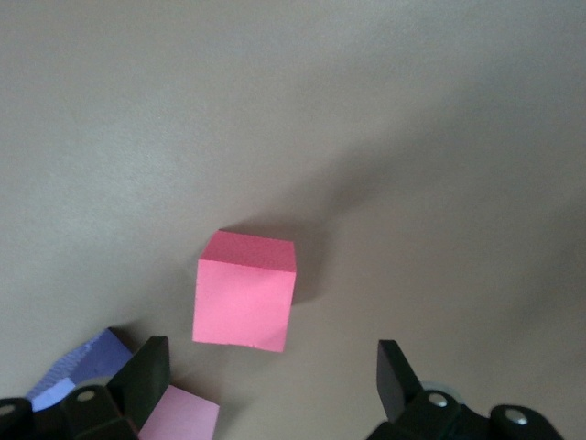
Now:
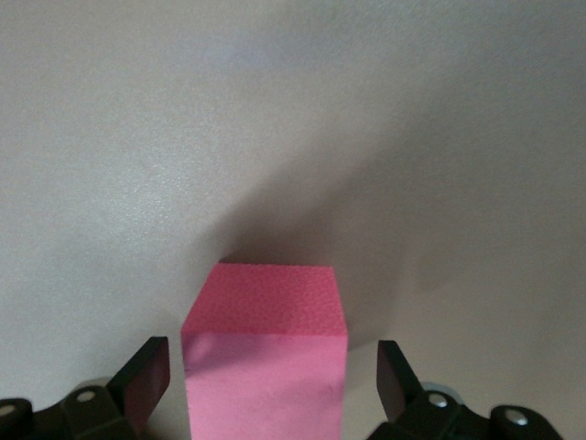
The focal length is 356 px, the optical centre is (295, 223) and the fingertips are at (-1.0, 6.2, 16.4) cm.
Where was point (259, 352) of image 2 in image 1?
[244, 276]
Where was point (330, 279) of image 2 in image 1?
[291, 247]
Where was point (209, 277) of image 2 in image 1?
[213, 236]
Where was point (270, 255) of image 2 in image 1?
[254, 232]
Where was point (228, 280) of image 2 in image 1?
[226, 239]
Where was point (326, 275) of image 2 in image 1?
[288, 245]
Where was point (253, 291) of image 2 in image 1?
[241, 246]
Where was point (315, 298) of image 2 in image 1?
[280, 254]
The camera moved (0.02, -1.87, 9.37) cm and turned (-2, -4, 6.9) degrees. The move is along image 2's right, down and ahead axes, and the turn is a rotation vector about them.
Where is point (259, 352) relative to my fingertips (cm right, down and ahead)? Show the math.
In image 1: (244, 276)
Lens distortion: small
Without the rotation = (244, 276) rotated by (2, 4, -6.9) degrees = (275, 267)
Disparity in y = 267 - 352 = -85 px
Pixels from centre = 267 - 223 = 44 px
Depth = (focal length · move down - pixels from centre · move ahead) / disparity = (356 · (-1.87) - 44 · 9.37) / (-85) = (-665.72 - 412.28) / (-85) = -1078 / (-85) = 12.7 cm
Right of the camera = (x - centre x) · depth / focal length = (259 - 295) · 12.7 / 356 = -1.3 cm
Down from the camera = (y - centre y) · depth / focal length = (352 - 223) · 12.7 / 356 = 4.6 cm
Offset = (right, down, depth) - fingertips = (-1.3, 4.6, 12.7) - (-1.0, 6.2, 16.4) = (-0.3, -1.6, -3.7) cm
If I closed now, would that point be between the fingertips? no
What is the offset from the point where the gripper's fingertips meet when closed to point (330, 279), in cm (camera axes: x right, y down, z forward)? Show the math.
In image 1: (291, 247)
Lens distortion: small
Without the rotation = (291, 247) rotated by (2, 4, -6.9) degrees = (318, 233)
Disparity in y = 233 - 279 = -46 px
Pixels from centre = 233 - 223 = 10 px
Depth = (focal length · move down - pixels from centre · move ahead) / disparity = (356 · (-1.87) - 10 · 9.37) / (-46) = (-665.72 - 93.7) / (-46) = -759.42 / (-46) = 16.5 cm
Right of the camera = (x - centre x) · depth / focal length = (330 - 295) · 16.5 / 356 = 1.6 cm
Down from the camera = (y - centre y) · depth / focal length = (279 - 223) · 16.5 / 356 = 2.6 cm
Offset = (right, down, depth) - fingertips = (1.6, 2.6, 16.5) - (-1.0, 6.2, 16.4) = (2.6, -3.6, 0.1) cm
If I closed now, would that point be between the fingertips? no
